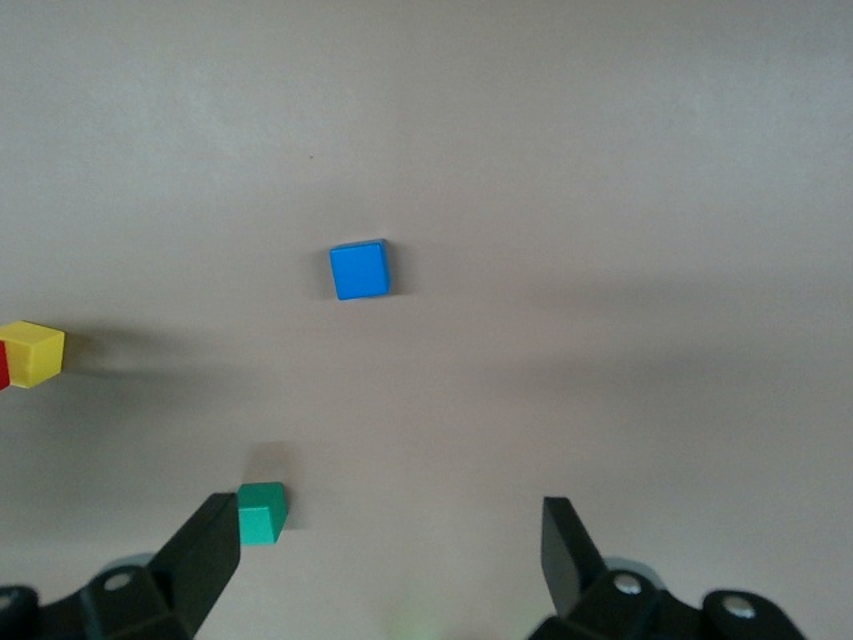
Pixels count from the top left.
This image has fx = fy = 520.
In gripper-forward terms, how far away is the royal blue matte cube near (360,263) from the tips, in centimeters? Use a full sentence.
The forward offset of the royal blue matte cube near (360,263) from the gripper's fingertips along the gripper's pointing direction is 33.8 cm.
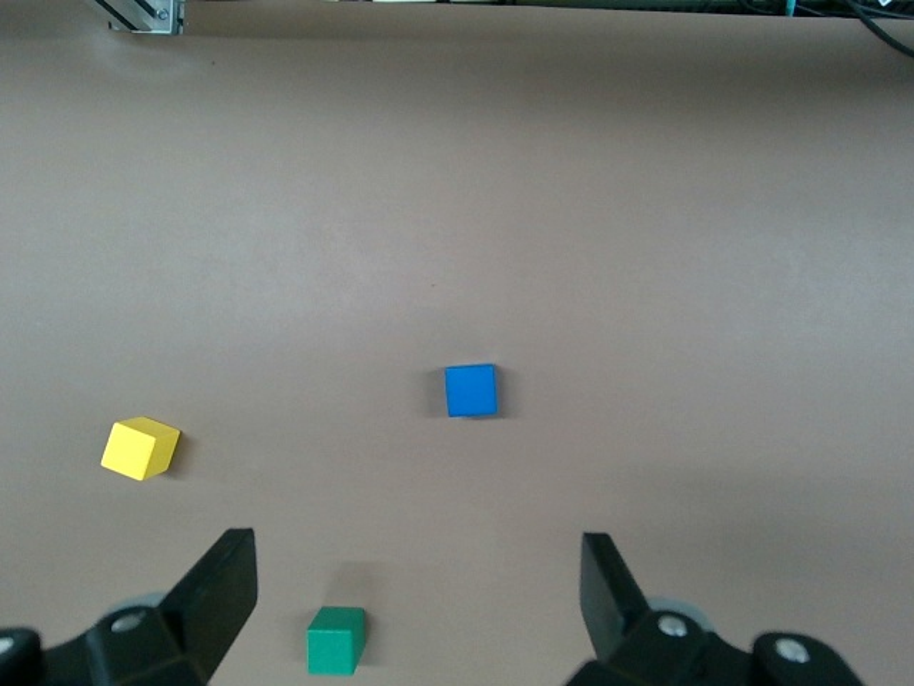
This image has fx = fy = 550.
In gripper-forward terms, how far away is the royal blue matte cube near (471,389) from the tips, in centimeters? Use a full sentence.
The forward offset of the royal blue matte cube near (471,389) from the gripper's fingertips along the gripper's pointing direction is 39.1 cm.
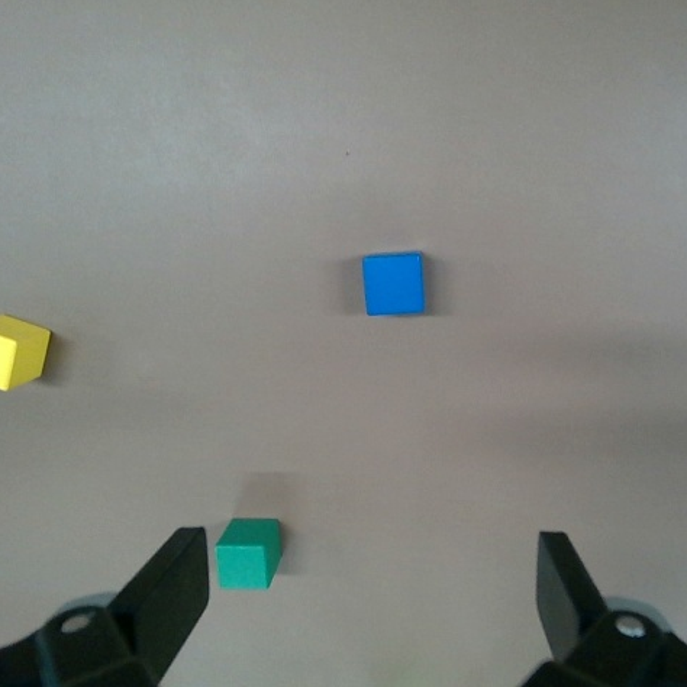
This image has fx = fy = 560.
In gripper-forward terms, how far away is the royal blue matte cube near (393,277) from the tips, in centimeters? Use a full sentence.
The forward offset of the royal blue matte cube near (393,277) from the gripper's fingertips along the gripper's pointing direction is 31.8 cm.
